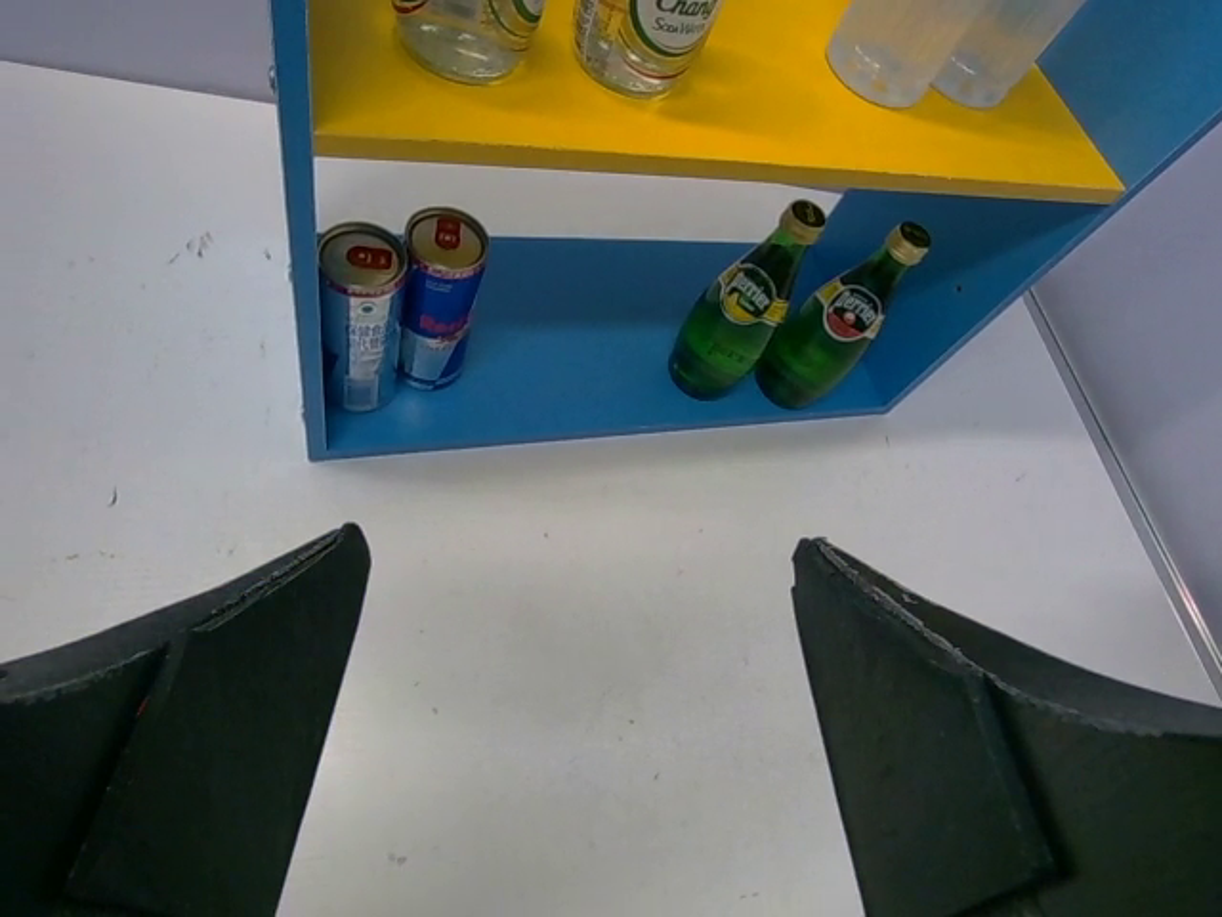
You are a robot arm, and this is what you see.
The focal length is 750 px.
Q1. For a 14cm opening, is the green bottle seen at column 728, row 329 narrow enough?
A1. yep

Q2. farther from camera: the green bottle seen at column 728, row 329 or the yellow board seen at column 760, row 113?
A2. the green bottle

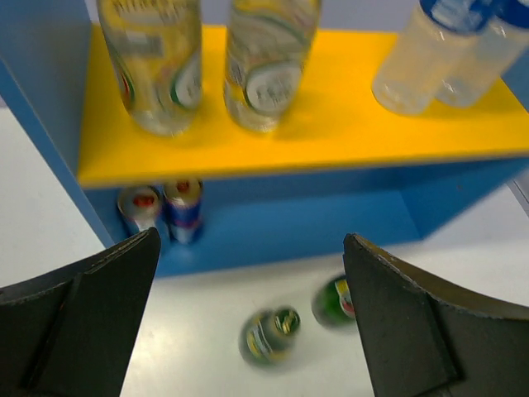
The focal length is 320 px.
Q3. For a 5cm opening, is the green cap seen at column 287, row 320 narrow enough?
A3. yep

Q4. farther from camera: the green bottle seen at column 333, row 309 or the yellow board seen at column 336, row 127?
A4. the green bottle

